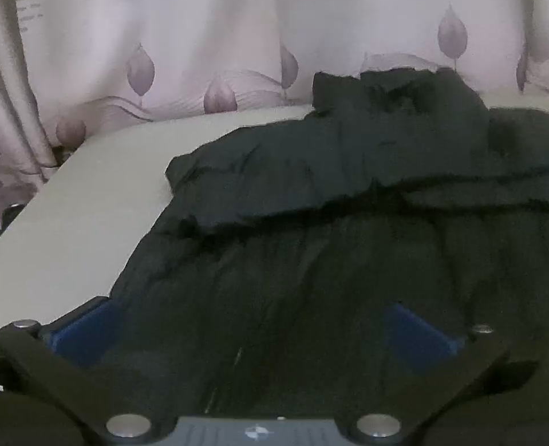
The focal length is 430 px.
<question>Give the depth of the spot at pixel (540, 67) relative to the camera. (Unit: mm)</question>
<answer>Maybe 566mm.</answer>
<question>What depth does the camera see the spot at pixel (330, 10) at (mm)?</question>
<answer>Roughly 568mm.</answer>
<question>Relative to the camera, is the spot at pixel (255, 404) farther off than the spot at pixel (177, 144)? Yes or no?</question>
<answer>No</answer>
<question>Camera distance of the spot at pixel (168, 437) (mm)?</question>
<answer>I'd estimate 60mm.</answer>
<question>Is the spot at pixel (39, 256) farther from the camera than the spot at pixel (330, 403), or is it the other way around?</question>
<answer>The spot at pixel (39, 256), it's more distant.</answer>
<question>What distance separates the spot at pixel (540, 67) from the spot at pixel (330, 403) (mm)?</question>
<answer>Approximately 622mm.</answer>
